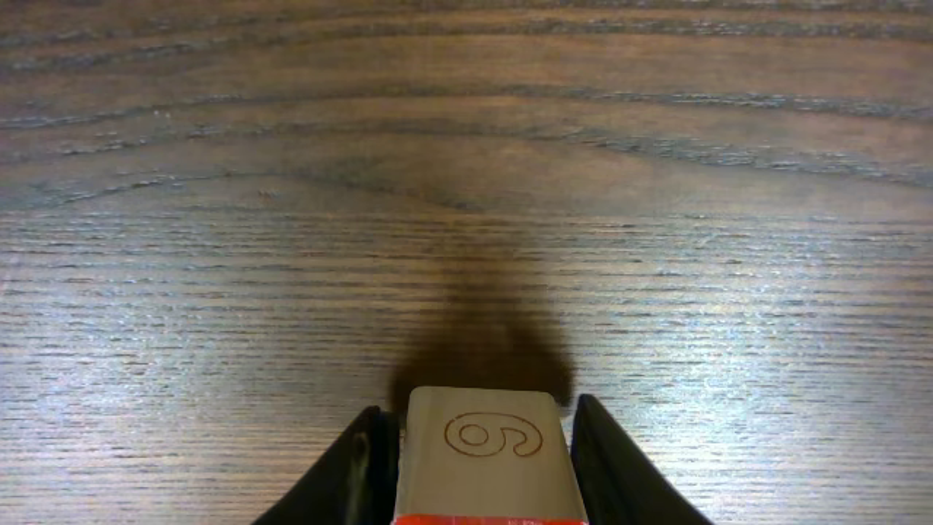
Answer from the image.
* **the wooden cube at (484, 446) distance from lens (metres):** 0.081
